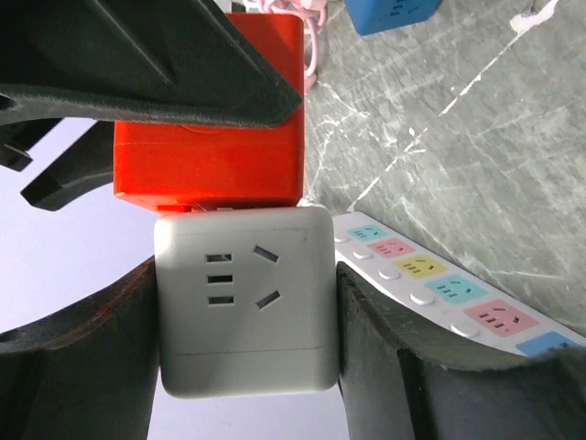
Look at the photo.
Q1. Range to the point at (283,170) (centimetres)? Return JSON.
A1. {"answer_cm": 12.1}

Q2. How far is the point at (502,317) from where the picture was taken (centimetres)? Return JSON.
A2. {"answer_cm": 27.3}

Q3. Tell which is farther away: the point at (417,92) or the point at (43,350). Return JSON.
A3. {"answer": "point at (417,92)"}

